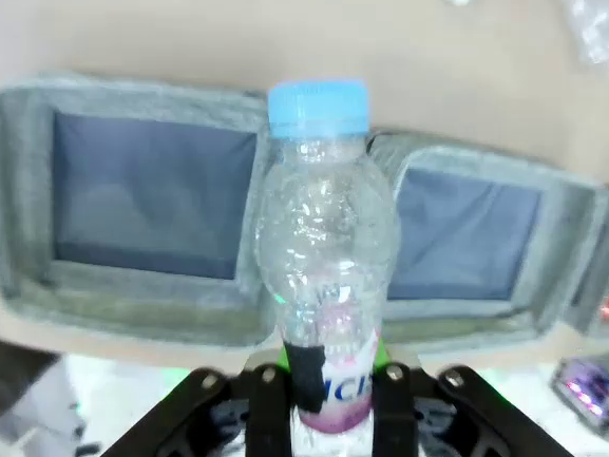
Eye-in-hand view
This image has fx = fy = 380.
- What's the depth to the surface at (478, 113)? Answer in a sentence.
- In camera coordinates, the surface at (478, 113) has a depth of 374mm.
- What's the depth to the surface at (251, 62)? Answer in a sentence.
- In camera coordinates, the surface at (251, 62) has a depth of 327mm.
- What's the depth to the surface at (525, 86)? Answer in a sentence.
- In camera coordinates, the surface at (525, 86) has a depth of 368mm.
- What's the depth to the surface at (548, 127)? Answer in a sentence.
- In camera coordinates, the surface at (548, 127) has a depth of 390mm.
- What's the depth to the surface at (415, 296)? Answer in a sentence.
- In camera coordinates, the surface at (415, 296) has a depth of 435mm.
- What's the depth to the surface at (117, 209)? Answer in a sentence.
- In camera coordinates, the surface at (117, 209) has a depth of 350mm.
